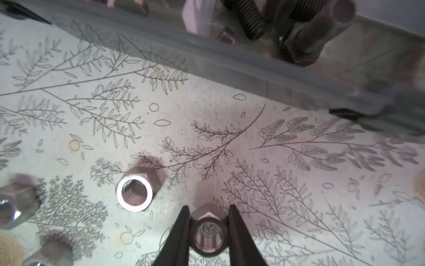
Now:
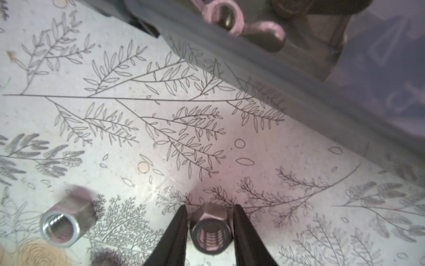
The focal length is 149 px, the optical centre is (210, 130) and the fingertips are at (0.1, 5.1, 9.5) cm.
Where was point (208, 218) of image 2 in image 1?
[132, 180]
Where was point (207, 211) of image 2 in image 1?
[132, 174]
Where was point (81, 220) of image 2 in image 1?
[19, 200]
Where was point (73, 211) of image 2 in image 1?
[10, 192]
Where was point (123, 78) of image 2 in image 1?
[45, 70]
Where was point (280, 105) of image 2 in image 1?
[181, 66]
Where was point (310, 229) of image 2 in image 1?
[235, 176]
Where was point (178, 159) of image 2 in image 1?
[103, 131]
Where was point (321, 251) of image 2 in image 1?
[250, 196]
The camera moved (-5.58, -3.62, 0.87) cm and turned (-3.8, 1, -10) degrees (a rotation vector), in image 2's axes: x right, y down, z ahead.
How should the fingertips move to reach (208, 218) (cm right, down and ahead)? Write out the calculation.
Same point in image 1: (132, 180)
Lens distortion: small
With the camera's turn undone = (132, 180) rotated by (3.8, -1, 10) degrees = (123, 155)
Parallax in x = 123 - 208 = -85 px
Pixels from centre = 123 - 210 = -87 px
Depth = (focal length * move right - pixels from centre * move ahead) / parallax = (149 * (-5.58) - (-87) * 0.87) / (-85) = (-831.42 - (-75.69)) / (-85) = -755.73 / (-85) = 8.9 cm
Right of the camera ~ -0.1 cm
Down from the camera ~ 4.9 cm
Offset = (right, down, depth) - fingertips = (-0.1, 4.9, 8.9) - (0.1, 5.1, 9.5) = (-0.2, -0.2, -0.6) cm
Would the fingertips close on that exact spot? yes
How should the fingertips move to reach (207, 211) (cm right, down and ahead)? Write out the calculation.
Same point in image 1: (132, 174)
Lens distortion: small
With the camera's turn undone = (132, 174) rotated by (3.8, -1, 10) degrees = (124, 150)
Parallax in x = 124 - 207 = -83 px
Pixels from centre = 124 - 210 = -86 px
Depth = (focal length * move right - pixels from centre * move ahead) / parallax = (149 * (-5.58) - (-86) * 0.87) / (-83) = (-831.42 - (-74.82)) / (-83) = -756.6 / (-83) = 9.1 cm
Right of the camera ~ -0.2 cm
Down from the camera ~ 4.6 cm
Offset = (right, down, depth) - fingertips = (-0.2, 4.6, 9.1) - (0.1, 5.1, 9.5) = (-0.3, -0.5, -0.4) cm
Would the fingertips close on that exact spot? yes
